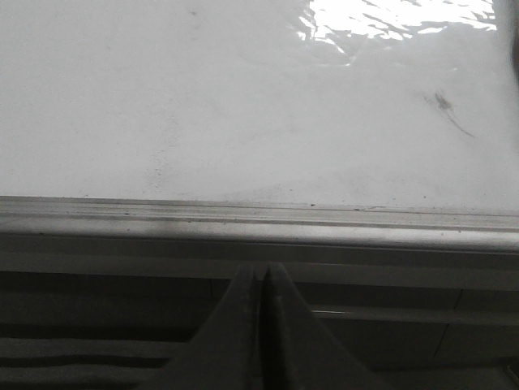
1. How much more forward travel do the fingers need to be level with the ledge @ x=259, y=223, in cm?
9.1 centimetres
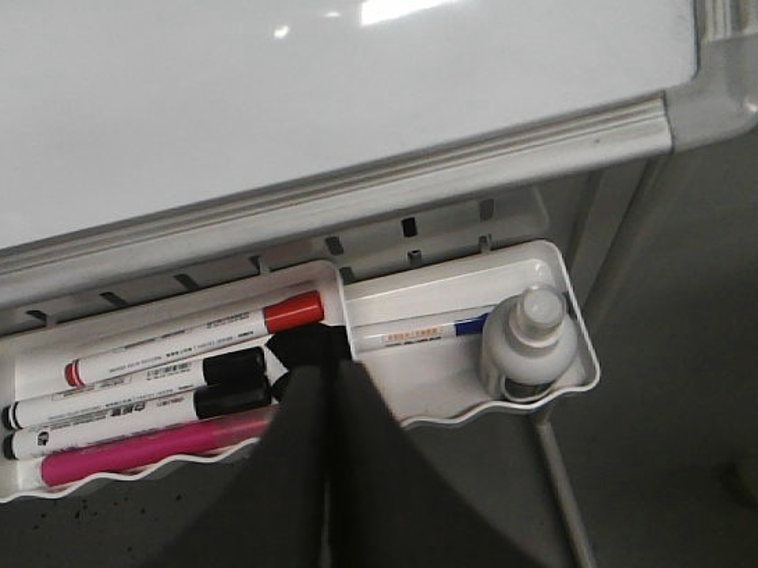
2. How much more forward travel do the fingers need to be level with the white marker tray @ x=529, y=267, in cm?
24.7 centimetres
